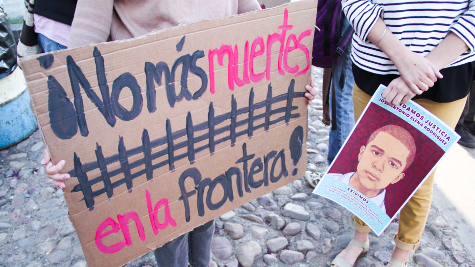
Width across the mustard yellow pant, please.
0.39 metres
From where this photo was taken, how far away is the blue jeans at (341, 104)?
2.41 metres
